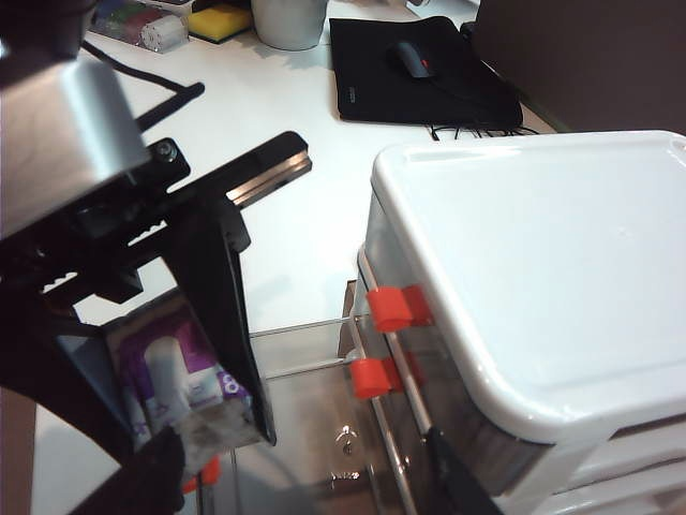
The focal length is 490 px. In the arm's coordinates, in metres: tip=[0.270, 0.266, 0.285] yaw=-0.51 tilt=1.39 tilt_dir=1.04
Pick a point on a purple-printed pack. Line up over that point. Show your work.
Purple-printed pack: at (175, 383)
Going straight down, the gripper lands at: (295, 491)
Gap right in the picture ≈ -0.042 m
Gap up in the picture ≈ 0.045 m
Picture right, in the arm's axes = (cos(yaw), sin(yaw)) = (cos(-0.51), sin(-0.51)) = (0.873, -0.488)
Picture up, in the arm's axes = (-sin(yaw), cos(yaw)) = (0.488, 0.873)
Move = gap right * picture right + gap up * picture up = -0.042 * (0.873, -0.488) + 0.045 * (0.488, 0.873) = (-0.015, 0.060) m
Goal = tip + move = (0.270, 0.266) + (-0.015, 0.060) = (0.255, 0.326) m
Distance to move = sqrt((-0.015)^2 + 0.060^2) = 0.062 m
Lined up to begin with (within 0.02 m)? 0.062 >= 0.02, so no
